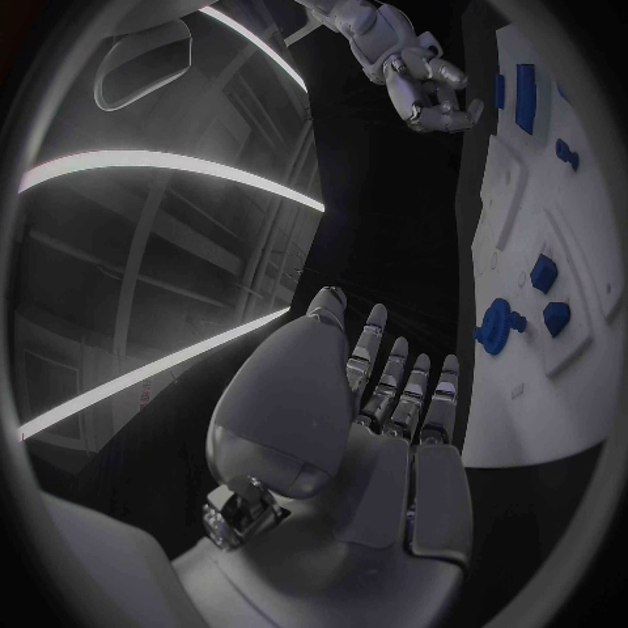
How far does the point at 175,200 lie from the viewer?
1567 millimetres

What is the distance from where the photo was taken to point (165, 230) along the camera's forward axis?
150.9 centimetres
